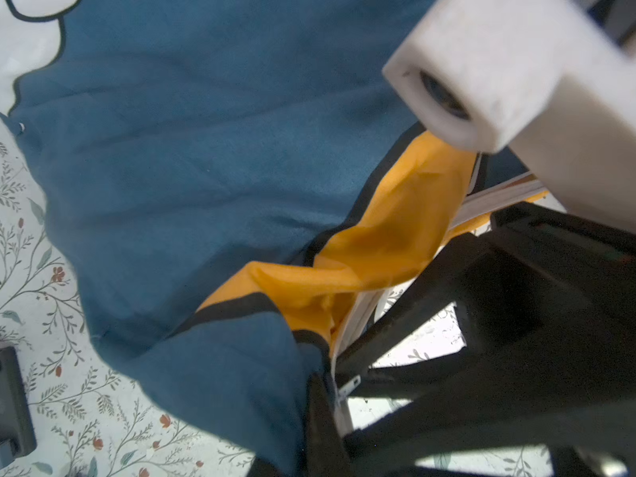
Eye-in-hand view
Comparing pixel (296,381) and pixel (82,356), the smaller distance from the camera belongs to pixel (296,381).
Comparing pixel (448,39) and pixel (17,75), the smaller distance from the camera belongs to pixel (448,39).
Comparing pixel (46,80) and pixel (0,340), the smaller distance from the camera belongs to pixel (46,80).
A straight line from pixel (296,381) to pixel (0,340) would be 40.0cm long.
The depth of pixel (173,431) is 25.6cm.
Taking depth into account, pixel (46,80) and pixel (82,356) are 24.6cm apart.
